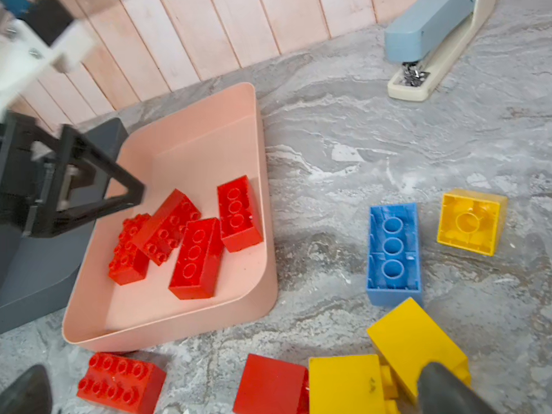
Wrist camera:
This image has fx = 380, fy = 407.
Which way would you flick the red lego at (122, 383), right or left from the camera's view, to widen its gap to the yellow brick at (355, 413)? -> Left
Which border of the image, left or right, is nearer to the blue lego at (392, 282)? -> Right
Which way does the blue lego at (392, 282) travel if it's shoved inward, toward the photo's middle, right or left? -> Left
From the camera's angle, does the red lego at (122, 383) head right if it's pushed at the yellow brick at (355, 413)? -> Yes
